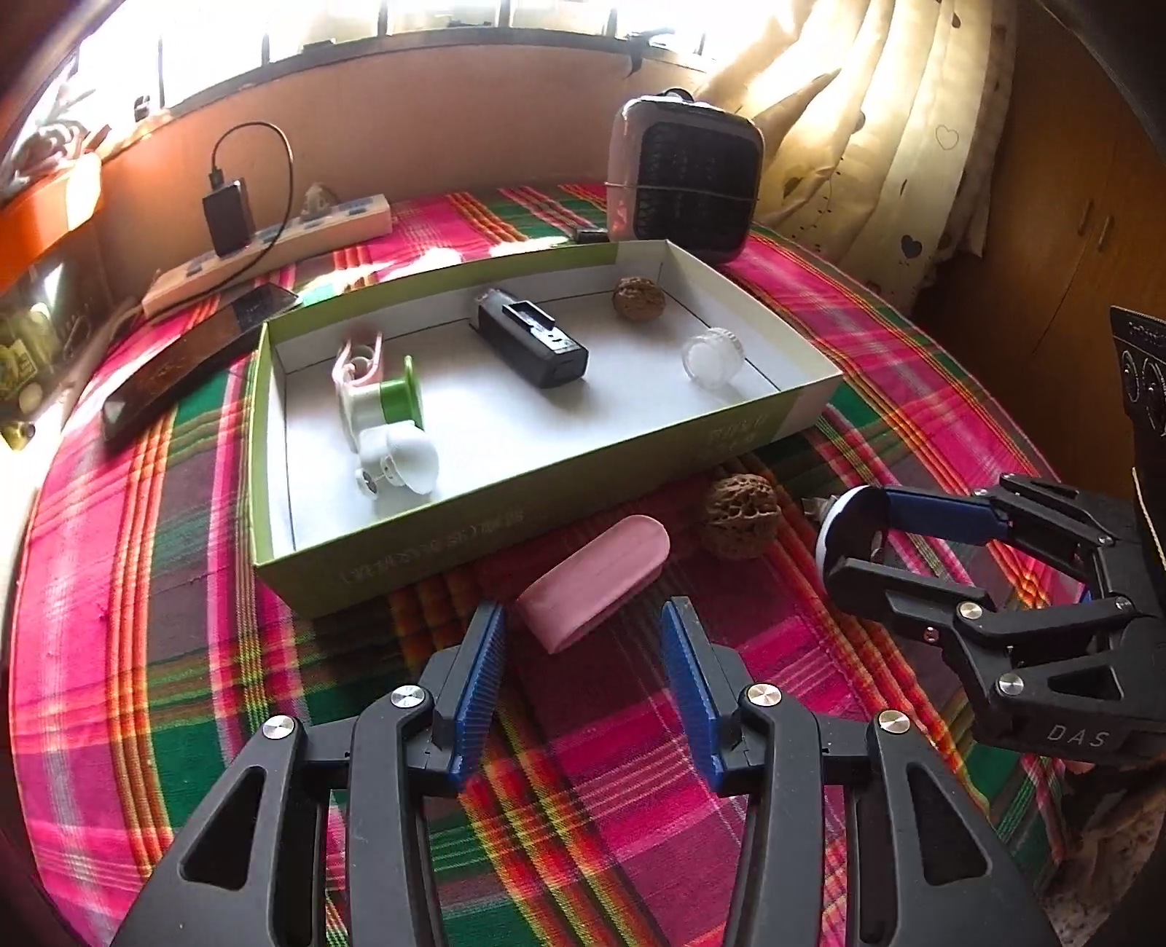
What would the pink clip measure tip to tip, in millimeters? No need to be exact. Return JSON. Answer: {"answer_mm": 50}
Can you estimate how wide the pink clip actually is, in millimeters? No need to be exact. Return JSON. Answer: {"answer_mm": 20}
Say the depth of the pink clip. Give it in millimeters. No need to be exact. Return JSON. Answer: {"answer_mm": 123}
How far back from the lens is the walnut, in millimeters? No need to be exact. Return JSON. Answer: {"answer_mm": 226}
dist the walnut at (638, 297) to the pink clip at (595, 580), in millimeters? No need to be exact. Return JSON. Answer: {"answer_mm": 169}
What distance is the small heater from the camera at, in millimeters? No need to be exact. Return JSON. Answer: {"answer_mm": 258}
